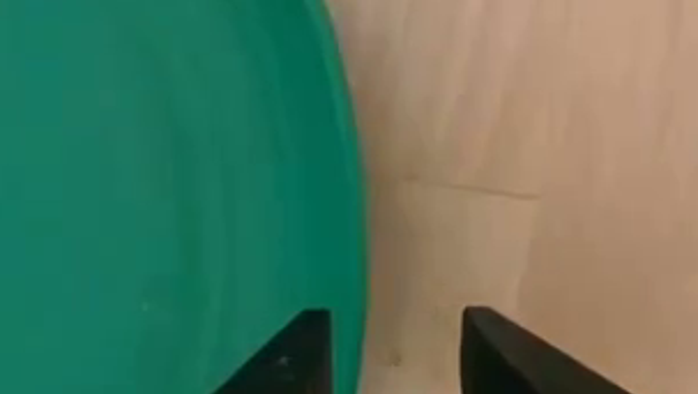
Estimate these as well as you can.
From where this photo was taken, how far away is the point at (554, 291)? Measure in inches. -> 6.3 in
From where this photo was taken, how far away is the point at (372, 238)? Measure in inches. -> 6.5 in
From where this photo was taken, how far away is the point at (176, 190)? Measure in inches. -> 6.4 in
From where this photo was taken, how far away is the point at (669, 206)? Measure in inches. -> 6.2 in
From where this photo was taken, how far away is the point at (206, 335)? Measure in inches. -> 6.5 in
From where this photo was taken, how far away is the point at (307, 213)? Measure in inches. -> 6.2 in
